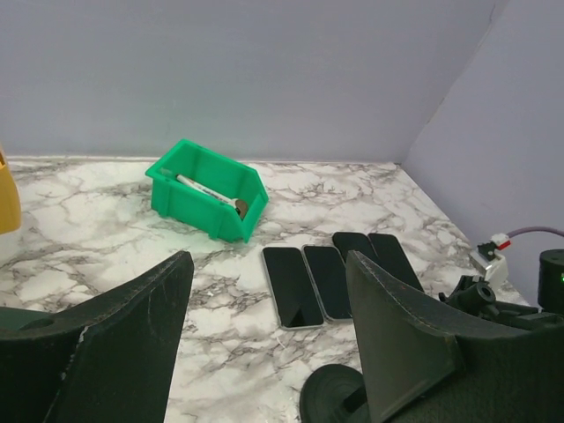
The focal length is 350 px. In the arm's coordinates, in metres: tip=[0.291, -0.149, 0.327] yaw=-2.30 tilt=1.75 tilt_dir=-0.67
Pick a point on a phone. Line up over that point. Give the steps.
Phone: pixel (298, 310)
Where the gripper would land: below the picture
Gap right in the picture ≈ 0.127 m
Gap up in the picture ≈ 0.200 m
Picture right, in the arm's axes = (cos(yaw), sin(yaw)) = (cos(-2.30), sin(-2.30)) = (-0.666, -0.746)
Picture up, in the arm's axes = (-sin(yaw), cos(yaw)) = (0.746, -0.666)
Move = gap right × picture right + gap up × picture up = 0.127 × (-0.666, -0.746) + 0.200 × (0.746, -0.666) = (0.065, -0.228) m
Goal = tip + move = (0.291, -0.149) + (0.065, -0.228) = (0.356, -0.377) m
Distance to move = √(0.065² + (-0.228)²) = 0.237 m
Lined up before moving (within 0.02 m)? 0.237 ≥ 0.02, so no
